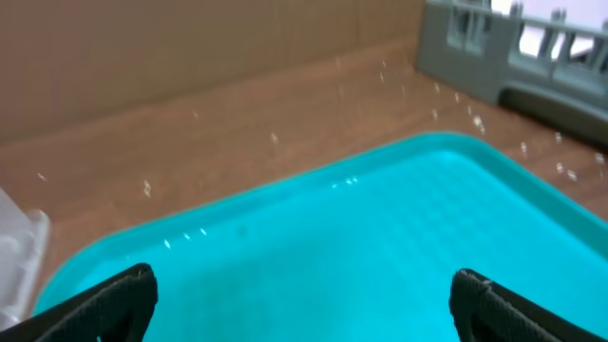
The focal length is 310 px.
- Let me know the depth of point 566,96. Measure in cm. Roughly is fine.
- About 31 centimetres.
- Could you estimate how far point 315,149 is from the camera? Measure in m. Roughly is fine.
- About 0.37 metres.
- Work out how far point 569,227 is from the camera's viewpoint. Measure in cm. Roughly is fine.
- About 23 centimetres.
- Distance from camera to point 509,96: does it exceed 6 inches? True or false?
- True.
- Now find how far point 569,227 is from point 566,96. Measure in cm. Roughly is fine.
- About 15 centimetres.
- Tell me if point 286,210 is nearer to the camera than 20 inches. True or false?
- True.
